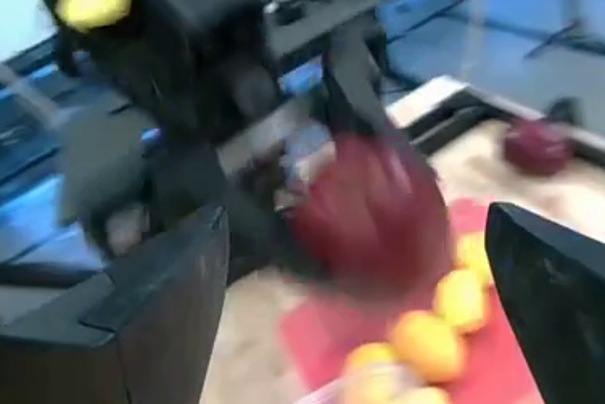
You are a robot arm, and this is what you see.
Prompt: Say how far the tool tip is from the yellow lemon seen at (460, 295).
Response: 17.3 inches

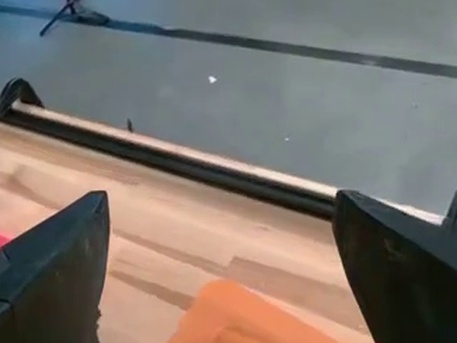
Prompt: Say how far the tool tip is from the shallow orange plastic bin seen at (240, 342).
Response: 13.5 inches

